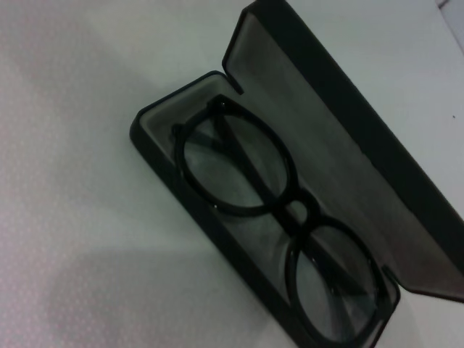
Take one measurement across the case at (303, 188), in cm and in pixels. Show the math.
Physical size ≈ 15.6 cm
Opposite edges: (209, 72), (397, 304)
Apparent size = √((397 - 209)² + (304 - 72)²) = 299 px
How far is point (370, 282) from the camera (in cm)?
22.8
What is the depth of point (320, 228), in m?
0.23
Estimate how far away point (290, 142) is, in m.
0.22
